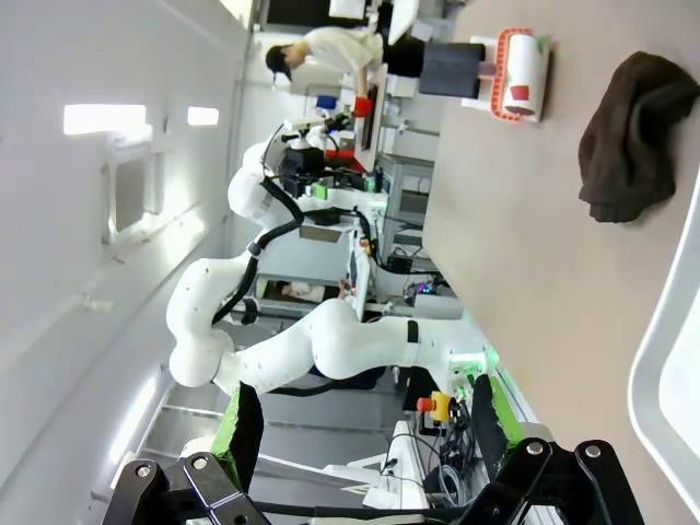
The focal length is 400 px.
Looking at this photo, what's the depth of the cloth at pixel (634,131)?

0.23 meters.

Tell me how far it is between the spot at (334,375) and the cloth at pixel (634,131).

0.67 meters.

Need to know the nearer one: the spot at (399,103) or the spot at (334,375).

The spot at (334,375).

How much distance separates the camera from the spot at (62,264)?

1.92 meters.

How far away does the spot at (625,411) sit from the point where this was shot?

0.27 meters.

Tell me how far into the scene the spot at (247,97) sits, measured from the camera.

5.21 meters.

